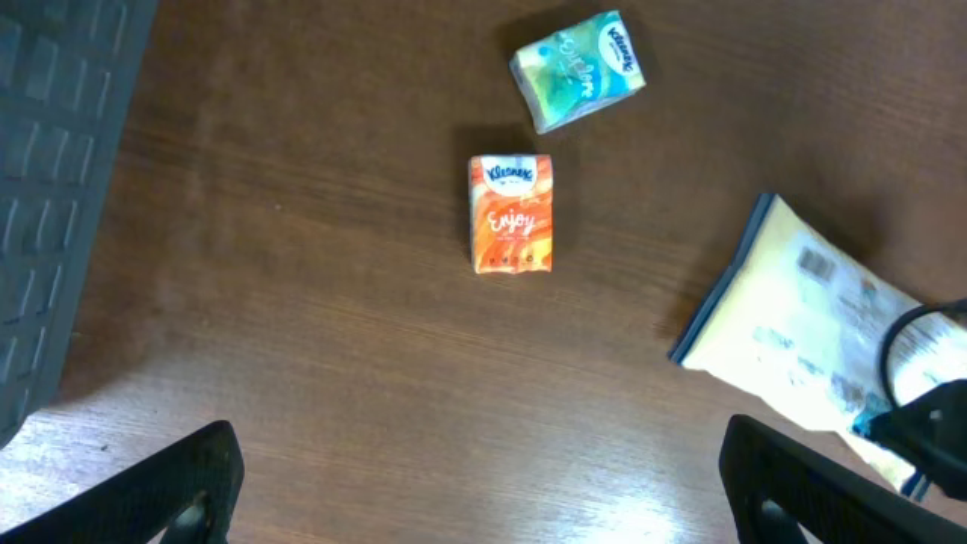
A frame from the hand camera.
1. Compared with 30 mm, is the green tissue pack @ (576, 70) wider?
yep
2. On screen, is the green tissue pack @ (576, 70) positioned down or up compared with the orange pack @ (511, 179)?
up
3. Is the orange pack @ (511, 179) small enough across to fit between gripper fingers set to 30 mm?
nope
